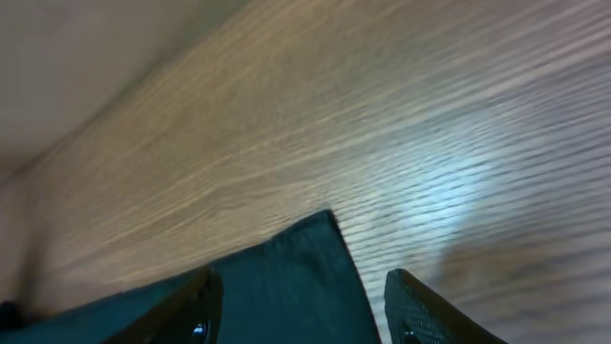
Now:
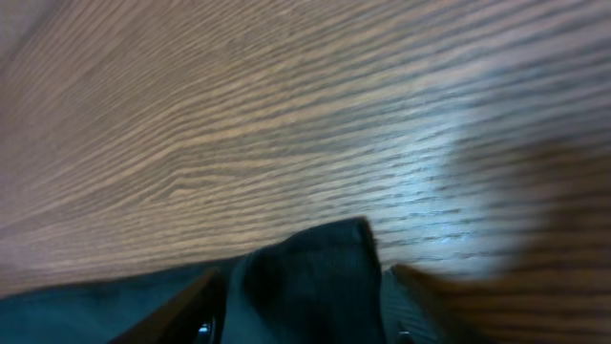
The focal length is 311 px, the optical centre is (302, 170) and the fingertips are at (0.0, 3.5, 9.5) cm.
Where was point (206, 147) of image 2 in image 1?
[239, 184]
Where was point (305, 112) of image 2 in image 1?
[296, 160]
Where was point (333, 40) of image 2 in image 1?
[305, 124]
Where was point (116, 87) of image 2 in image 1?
[171, 152]
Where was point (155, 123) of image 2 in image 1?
[202, 172]
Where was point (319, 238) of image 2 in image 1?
[308, 222]
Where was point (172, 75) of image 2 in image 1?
[212, 143]
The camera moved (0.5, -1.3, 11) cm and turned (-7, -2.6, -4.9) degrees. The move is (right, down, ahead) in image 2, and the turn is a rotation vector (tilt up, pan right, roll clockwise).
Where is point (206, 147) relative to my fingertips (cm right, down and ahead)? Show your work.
Same point in image 1: (239, 184)
Lens distortion: small
Without the rotation = (239, 184) rotated by (7, 2.6, 4.9) degrees = (254, 141)
Shift in x = 254 - 206 = 48 px
Pixels from centre = 254 - 302 = -48 px
Depth = (focal length * move right - pixels from centre * move ahead) / shift = (311 * 0.5 - (-48) * 11) / 48 = (155.5 - (-528)) / 48 = 683.5 / 48 = 14.2 cm
Right of the camera = (x - centre x) * depth / focal length = (206 - 302) * 14.2 / 311 = -4.4 cm
Down from the camera = (y - centre y) * depth / focal length = (147 - 170) * 14.2 / 311 = -1.1 cm
From the fingertips = (right, down, depth) - fingertips = (-4.4, -1.1, 14.2) - (0.0, 3.5, 9.5) = (-4.4, -4.6, 4.7) cm
Would the fingertips close on that exact spot? no
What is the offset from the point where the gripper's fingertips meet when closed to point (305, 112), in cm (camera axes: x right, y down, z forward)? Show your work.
Same point in image 1: (296, 160)
Lens distortion: small
Without the rotation = (296, 160) rotated by (7, 2.6, 4.9) degrees = (313, 122)
Shift in y = 122 - 112 = 10 px
Pixels from centre = 122 - 170 = -48 px
Depth = (focal length * move down - pixels from centre * move ahead) / shift = (311 * (-1.3) - (-48) * 11) / 10 = (-404.3 - (-528)) / 10 = 123.7 / 10 = 12.4 cm
Right of the camera = (x - centre x) * depth / focal length = (305 - 302) * 12.4 / 311 = 0.1 cm
Down from the camera = (y - centre y) * depth / focal length = (112 - 170) * 12.4 / 311 = -2.3 cm
From the fingertips = (right, down, depth) - fingertips = (0.1, -2.3, 12.4) - (0.0, 3.5, 9.5) = (0.1, -5.8, 2.9) cm
Would the fingertips close on that exact spot? no
